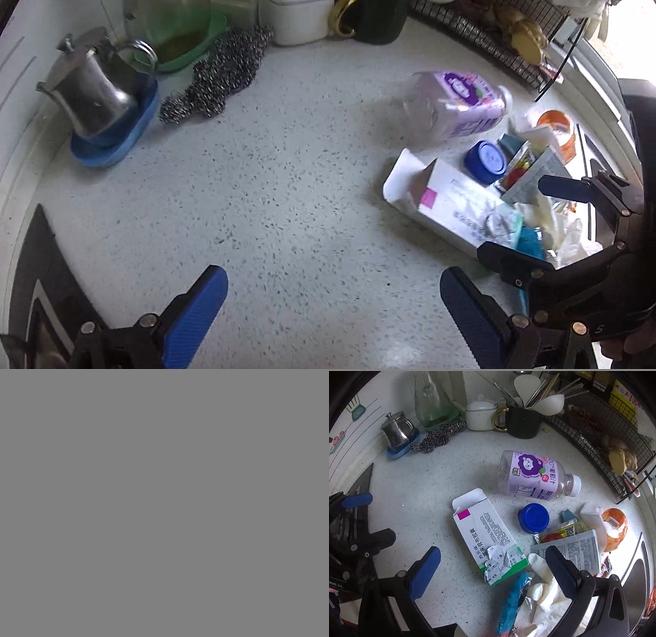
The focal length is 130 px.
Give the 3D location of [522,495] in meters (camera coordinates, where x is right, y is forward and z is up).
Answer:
(0.044, 0.190, 0.024)

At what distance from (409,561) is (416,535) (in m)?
0.05

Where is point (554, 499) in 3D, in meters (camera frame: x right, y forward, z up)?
(0.106, 0.201, 0.018)

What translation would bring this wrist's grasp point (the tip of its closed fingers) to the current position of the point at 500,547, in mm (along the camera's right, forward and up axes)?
(8, 21, -9)

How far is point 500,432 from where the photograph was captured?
0.889 ft

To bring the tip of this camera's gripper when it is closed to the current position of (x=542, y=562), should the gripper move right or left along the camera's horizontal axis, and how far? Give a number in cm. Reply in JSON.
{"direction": "right", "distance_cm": 6.3}

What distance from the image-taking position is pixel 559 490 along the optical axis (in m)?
0.16

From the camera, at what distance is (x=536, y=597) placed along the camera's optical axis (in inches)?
4.43

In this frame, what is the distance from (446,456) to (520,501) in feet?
0.61

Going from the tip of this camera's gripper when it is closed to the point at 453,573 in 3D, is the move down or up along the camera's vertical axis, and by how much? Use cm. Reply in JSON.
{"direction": "down", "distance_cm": 5.6}

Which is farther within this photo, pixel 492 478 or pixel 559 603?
pixel 492 478

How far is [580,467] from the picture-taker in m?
0.23

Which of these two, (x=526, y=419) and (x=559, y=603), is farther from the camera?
(x=526, y=419)

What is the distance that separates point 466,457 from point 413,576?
0.23 metres

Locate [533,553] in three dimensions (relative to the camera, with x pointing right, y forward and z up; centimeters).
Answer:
(5.3, 15.3, -5.7)

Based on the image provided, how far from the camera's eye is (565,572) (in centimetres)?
7.2

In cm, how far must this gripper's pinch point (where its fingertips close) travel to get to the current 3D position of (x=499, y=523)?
3.9

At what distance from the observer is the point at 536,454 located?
0.790ft

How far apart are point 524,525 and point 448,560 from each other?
0.406 feet

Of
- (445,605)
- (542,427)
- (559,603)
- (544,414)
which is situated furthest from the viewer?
(542,427)

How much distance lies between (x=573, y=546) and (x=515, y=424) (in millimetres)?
264

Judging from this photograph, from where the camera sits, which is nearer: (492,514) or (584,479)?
(492,514)

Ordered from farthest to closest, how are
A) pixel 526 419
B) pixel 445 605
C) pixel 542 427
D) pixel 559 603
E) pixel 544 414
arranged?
pixel 542 427 → pixel 526 419 → pixel 544 414 → pixel 445 605 → pixel 559 603

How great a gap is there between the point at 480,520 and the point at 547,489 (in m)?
0.10

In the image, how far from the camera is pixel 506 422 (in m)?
0.24

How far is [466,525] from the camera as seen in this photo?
162 millimetres

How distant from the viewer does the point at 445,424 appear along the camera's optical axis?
0.25 meters
